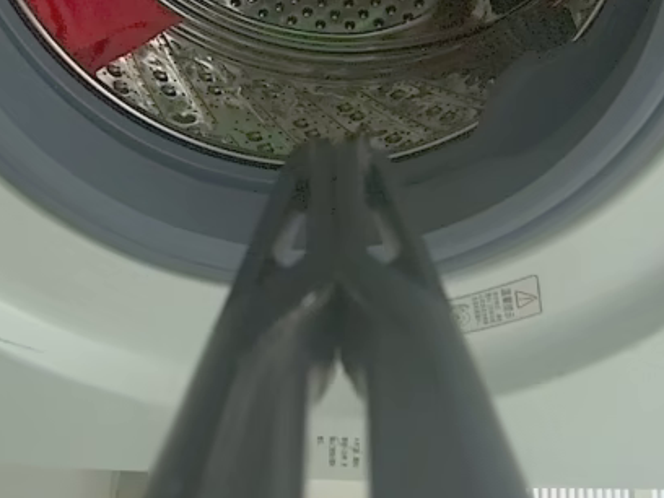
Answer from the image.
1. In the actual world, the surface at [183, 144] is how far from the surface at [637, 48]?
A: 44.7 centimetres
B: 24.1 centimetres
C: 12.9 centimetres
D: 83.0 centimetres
B
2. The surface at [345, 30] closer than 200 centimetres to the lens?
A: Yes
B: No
A
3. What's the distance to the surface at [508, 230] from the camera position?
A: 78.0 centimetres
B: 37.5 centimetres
B
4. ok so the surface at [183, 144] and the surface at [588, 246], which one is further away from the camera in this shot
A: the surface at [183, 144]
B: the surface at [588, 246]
A
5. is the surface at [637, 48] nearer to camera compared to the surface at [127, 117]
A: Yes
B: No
A
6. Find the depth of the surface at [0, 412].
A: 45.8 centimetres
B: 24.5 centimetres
A
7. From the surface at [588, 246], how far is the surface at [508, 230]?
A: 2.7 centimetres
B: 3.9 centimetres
B
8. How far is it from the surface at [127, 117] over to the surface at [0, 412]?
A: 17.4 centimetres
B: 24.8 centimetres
A
